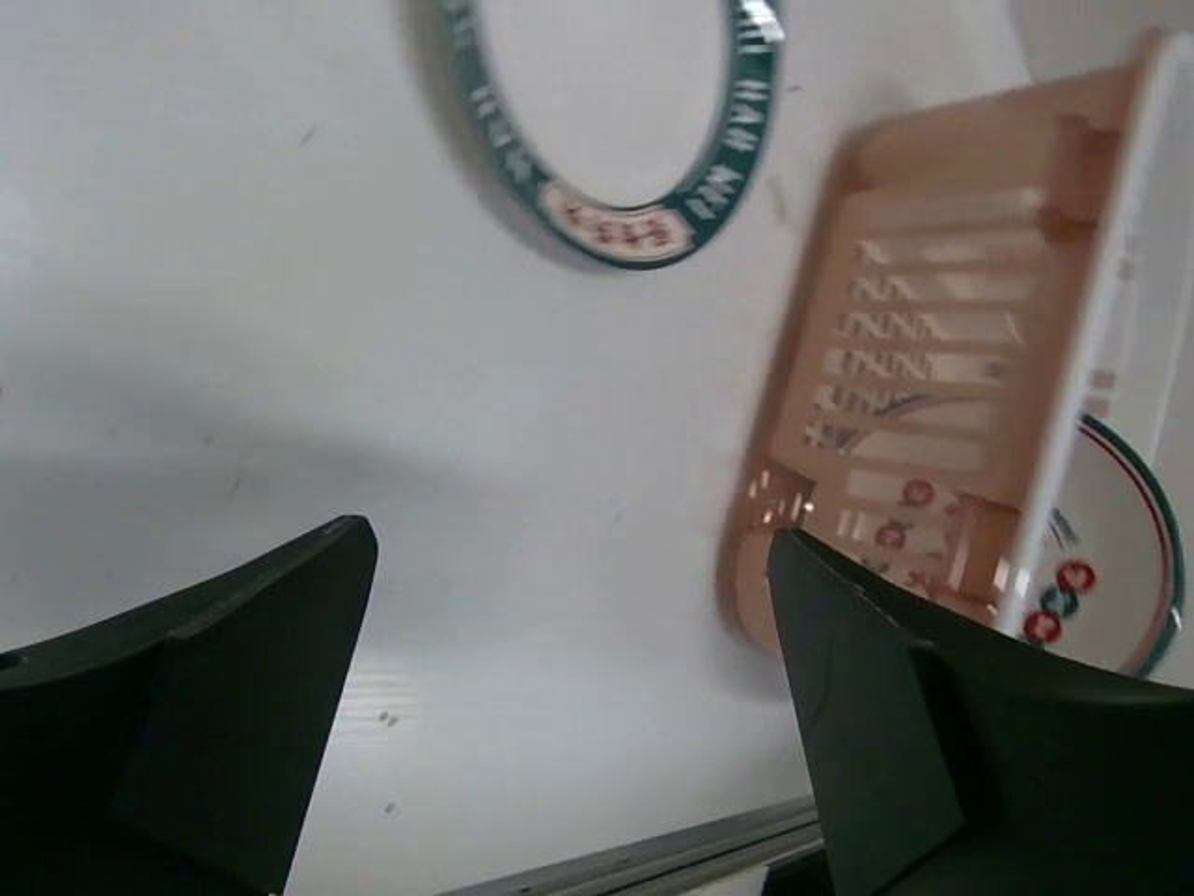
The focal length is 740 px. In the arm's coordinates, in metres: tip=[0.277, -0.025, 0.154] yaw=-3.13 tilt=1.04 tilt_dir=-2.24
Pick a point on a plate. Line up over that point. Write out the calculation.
Plate: pixel (620, 112)
Where the gripper would land: (291, 464)
Gap right in the picture ≈ 0.140 m
Gap up in the picture ≈ 0.134 m
Picture right, in the arm's axes = (cos(yaw), sin(yaw)) = (cos(-3.13), sin(-3.13)) = (-1.000, -0.012)
Picture up, in the arm's axes = (-sin(yaw), cos(yaw)) = (0.012, -1.000)
Move = gap right × picture right + gap up × picture up = 0.140 × (-1.000, -0.012) + 0.134 × (0.012, -1.000) = (-0.138, -0.136) m
Goal = tip + move = (0.277, -0.025) + (-0.138, -0.136) = (0.139, -0.161) m
Distance to move = √((-0.138)² + (-0.136)²) = 0.194 m
Lined up before moving (within 0.02 m)? 0.194 ≥ 0.02, so no
